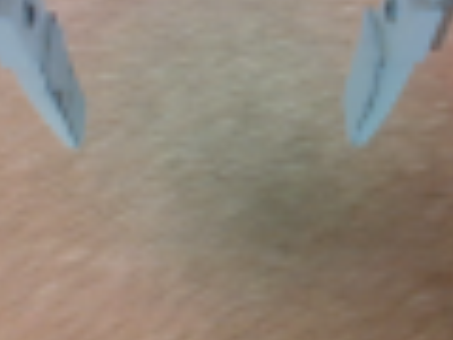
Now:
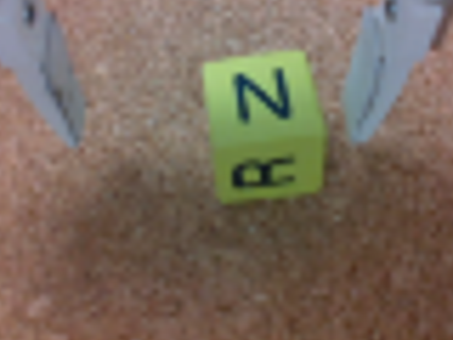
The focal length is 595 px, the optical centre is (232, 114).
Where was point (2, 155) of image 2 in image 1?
out of view
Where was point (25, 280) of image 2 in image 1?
out of view
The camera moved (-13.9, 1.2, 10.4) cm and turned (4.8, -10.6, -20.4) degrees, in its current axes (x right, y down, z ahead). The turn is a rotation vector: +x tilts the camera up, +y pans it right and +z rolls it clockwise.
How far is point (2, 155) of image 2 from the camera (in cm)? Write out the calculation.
Match in image 1: out of view, so can't triangulate
Estimated depth ≈ 22.0 cm
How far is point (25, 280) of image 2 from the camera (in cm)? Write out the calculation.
Match in image 1: out of view, so can't triangulate
Estimated depth ≈ 18.9 cm
